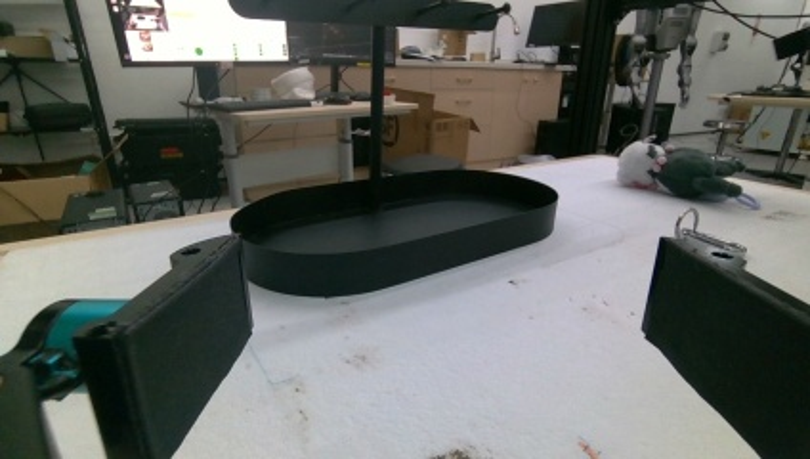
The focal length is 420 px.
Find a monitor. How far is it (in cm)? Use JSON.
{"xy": [172, 33], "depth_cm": 140.6}
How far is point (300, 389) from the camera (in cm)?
18.9
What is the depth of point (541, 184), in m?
0.42
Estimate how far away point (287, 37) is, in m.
1.67
